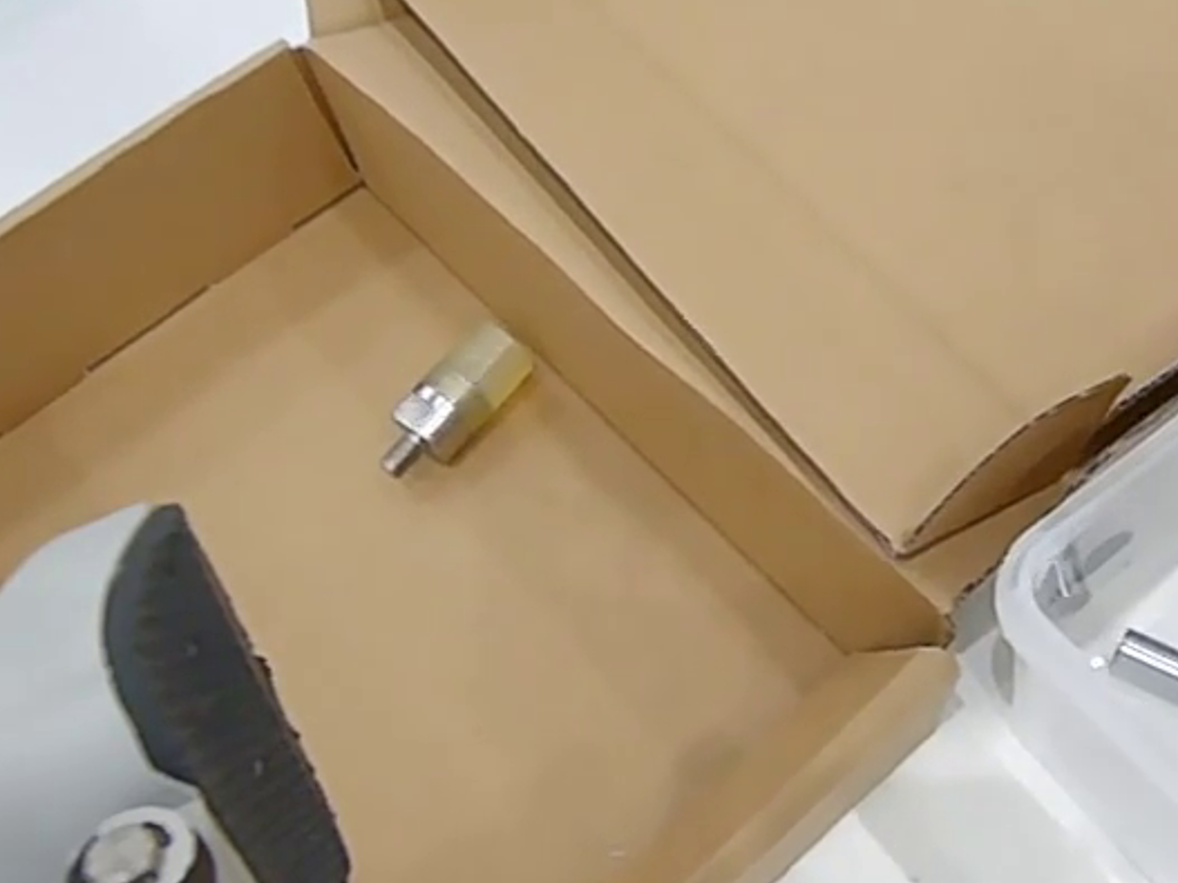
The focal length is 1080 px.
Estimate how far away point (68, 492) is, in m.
0.378
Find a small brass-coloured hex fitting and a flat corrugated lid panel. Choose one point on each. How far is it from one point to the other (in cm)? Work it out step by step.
Small brass-coloured hex fitting: at (448, 399), depth ≈ 35.2 cm
Flat corrugated lid panel: at (926, 79), depth ≈ 35.3 cm
Difference across the image ≈ 19.0 cm
Depth difference = 35.3 − 35.2 = 0.1 cm
Straight-line distance = √(difference across the image² + depth difference²) = √(19.0² + 0.1²) = 19.0 cm
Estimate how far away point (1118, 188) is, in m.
0.324
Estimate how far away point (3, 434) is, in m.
0.392
